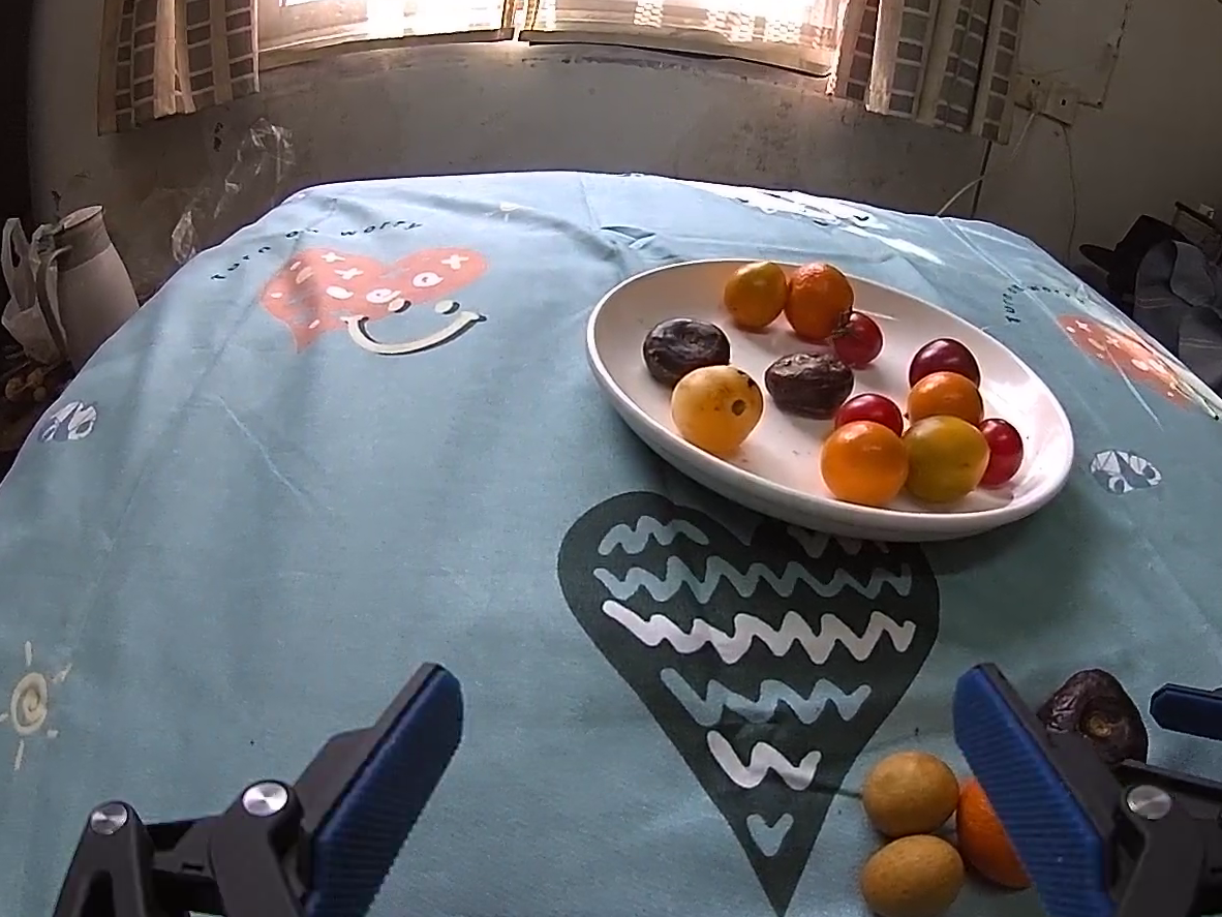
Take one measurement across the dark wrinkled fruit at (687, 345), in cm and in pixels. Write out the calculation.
True span ≈ 4.2 cm
Edge pixels: (645, 363), (721, 331)
Span in pixels = √((721 − 645)² + (363 − 331)²) = 82 px
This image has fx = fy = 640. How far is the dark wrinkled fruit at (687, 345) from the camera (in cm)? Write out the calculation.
Distance from the camera = focal length × true span ÷ span in pixels = 640 × 4.2 ÷ 82 = 32.8 cm
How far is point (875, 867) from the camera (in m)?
0.14
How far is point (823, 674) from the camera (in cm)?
20.3
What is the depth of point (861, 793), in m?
0.17
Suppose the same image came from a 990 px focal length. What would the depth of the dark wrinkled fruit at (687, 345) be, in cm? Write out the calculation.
Distance from the camera = focal length × true span ÷ span in pixels = 990 × 4.2 ÷ 82 = 50.7 cm
